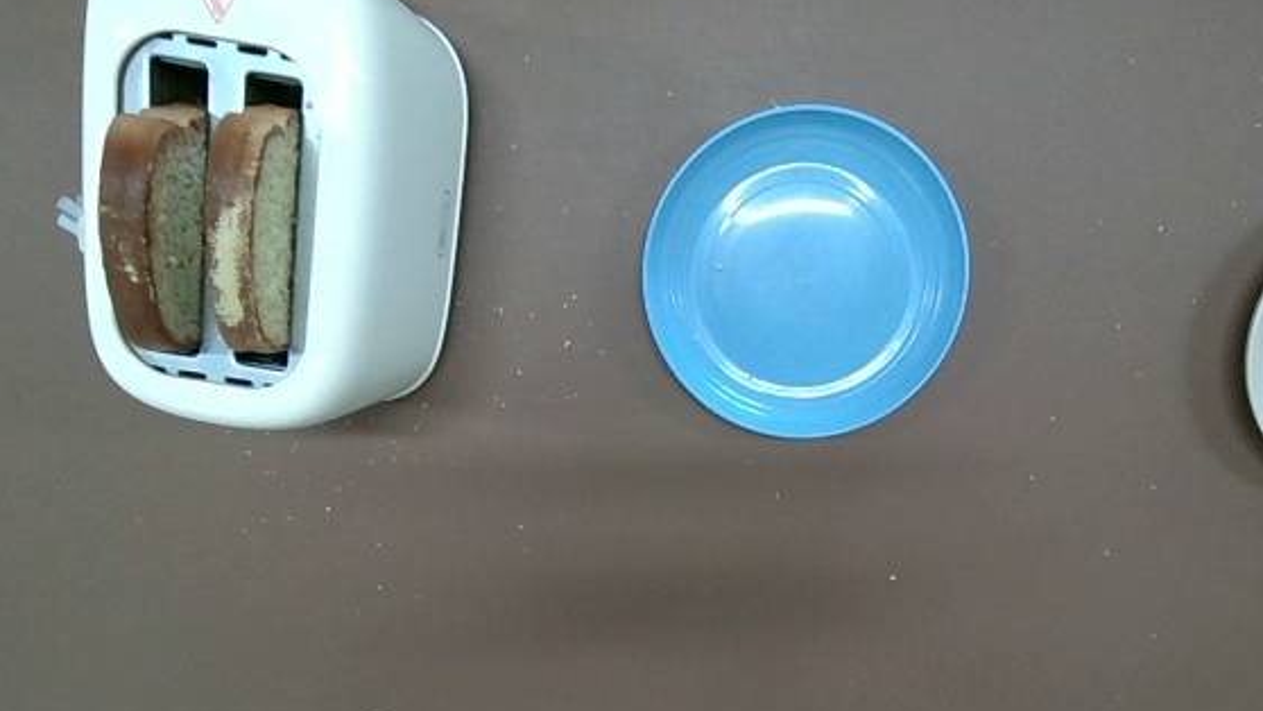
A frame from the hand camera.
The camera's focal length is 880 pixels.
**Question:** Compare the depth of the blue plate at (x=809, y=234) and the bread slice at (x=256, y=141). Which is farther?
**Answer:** the blue plate

